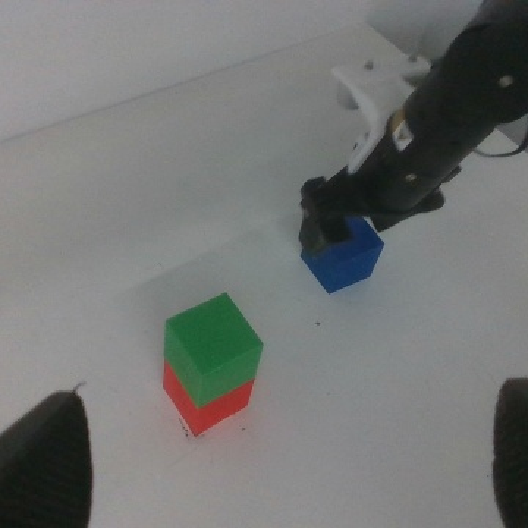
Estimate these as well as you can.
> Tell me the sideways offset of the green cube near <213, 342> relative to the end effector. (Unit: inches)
The TCP must translate sideways to align with the green cube near <213, 342>, by 1.7 in to the left.
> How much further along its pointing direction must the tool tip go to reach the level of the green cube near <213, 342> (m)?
Along the tool axis, the green cube near <213, 342> sits beyond the tool tip by 0.302 m.
